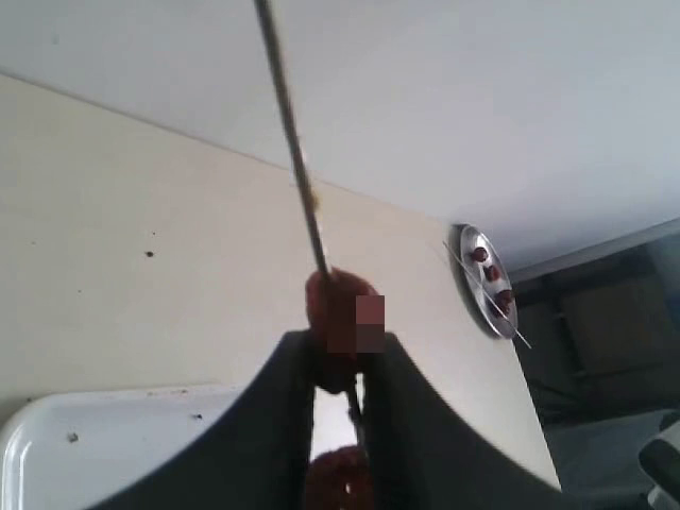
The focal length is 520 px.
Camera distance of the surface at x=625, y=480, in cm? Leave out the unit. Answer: 176.1
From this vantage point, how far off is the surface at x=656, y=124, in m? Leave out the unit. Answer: 0.673
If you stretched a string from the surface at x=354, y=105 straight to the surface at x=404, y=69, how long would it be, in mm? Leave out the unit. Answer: 56
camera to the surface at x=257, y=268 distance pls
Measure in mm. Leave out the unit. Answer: 451
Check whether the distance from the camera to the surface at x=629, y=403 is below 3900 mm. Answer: yep
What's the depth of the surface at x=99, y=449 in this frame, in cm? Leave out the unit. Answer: 29.0
